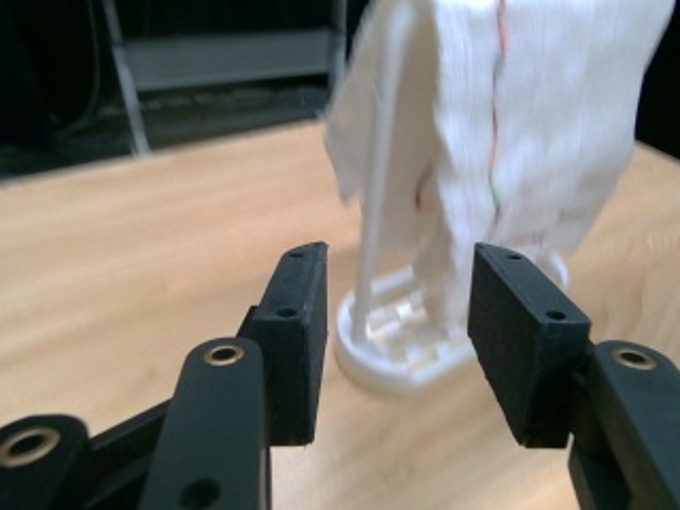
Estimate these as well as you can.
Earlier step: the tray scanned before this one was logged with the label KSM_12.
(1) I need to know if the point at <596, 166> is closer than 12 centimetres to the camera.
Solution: no
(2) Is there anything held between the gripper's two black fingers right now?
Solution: No, the fingers are open and don't appear to be holding anything.
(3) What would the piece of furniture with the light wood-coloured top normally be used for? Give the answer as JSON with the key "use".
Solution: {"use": "putting things on or working at"}
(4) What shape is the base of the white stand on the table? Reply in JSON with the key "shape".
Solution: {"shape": "elongated with rounded ends"}
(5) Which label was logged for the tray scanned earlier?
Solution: The tray scanned earlier was logged with the label KSM_12.
